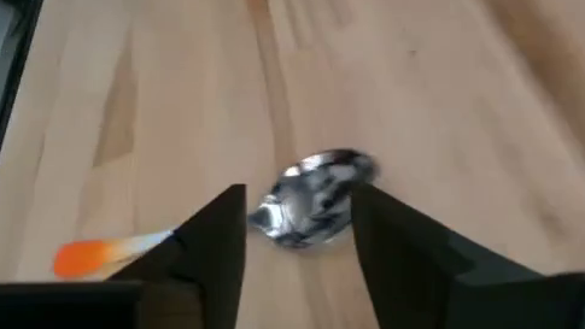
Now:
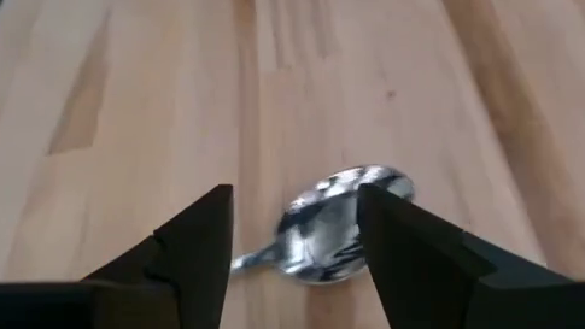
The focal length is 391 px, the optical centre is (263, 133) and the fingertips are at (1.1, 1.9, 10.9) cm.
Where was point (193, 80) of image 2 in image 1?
[218, 75]
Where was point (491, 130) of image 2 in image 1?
[522, 64]
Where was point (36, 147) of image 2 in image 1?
[83, 163]
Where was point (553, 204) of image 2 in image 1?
out of view
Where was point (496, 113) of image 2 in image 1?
[526, 46]
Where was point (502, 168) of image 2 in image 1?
[540, 96]
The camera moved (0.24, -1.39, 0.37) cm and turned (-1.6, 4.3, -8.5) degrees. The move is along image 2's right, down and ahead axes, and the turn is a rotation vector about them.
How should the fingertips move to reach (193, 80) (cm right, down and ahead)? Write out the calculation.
Same point in image 1: (218, 75)
Lens distortion: small
Corrected for the turn = (218, 75) rotated by (1.6, -4.3, 8.5) degrees = (198, 55)
Parallax in y = 55 - 80 = -25 px
Pixels from centre = 55 - 133 = -78 px
Depth = (focal length · move down - pixels from centre · move ahead) / parallax = (391 · (-1.39) - (-78) · 0.37) / (-25) = (-543.49 - (-28.86)) / (-25) = -514.63 / (-25) = 20.6 cm
Right of the camera = (x - centre x) · depth / focal length = (193 - 263) · 20.6 / 391 = -3.7 cm
Down from the camera = (y - centre y) · depth / focal length = (80 - 133) · 20.6 / 391 = -2.8 cm
From the fingertips = (right, down, depth) - fingertips = (-3.7, -2.8, 20.6) - (1.1, 1.9, 10.9) = (-4.8, -4.7, 9.7) cm
Between the fingers? no
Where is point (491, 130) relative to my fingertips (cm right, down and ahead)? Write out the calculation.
Same point in image 1: (522, 64)
Lens distortion: small
Corrected for the turn = (522, 64) rotated by (1.6, -4.3, 8.5) degrees = (490, 92)
Parallax in y = 92 - 130 = -38 px
Pixels from centre = 92 - 133 = -41 px
Depth = (focal length · move down - pixels from centre · move ahead) / parallax = (391 · (-1.39) - (-41) · 0.37) / (-38) = (-543.49 - (-15.17)) / (-38) = -528.32 / (-38) = 13.9 cm
Right of the camera = (x - centre x) · depth / focal length = (491 - 263) · 13.9 / 391 = 8.1 cm
Down from the camera = (y - centre y) · depth / focal length = (130 - 133) · 13.9 / 391 = -0.1 cm
From the fingertips = (right, down, depth) - fingertips = (8.1, -0.1, 13.9) - (1.1, 1.9, 10.9) = (7.0, -2.0, 3.0) cm
Between the fingers? no
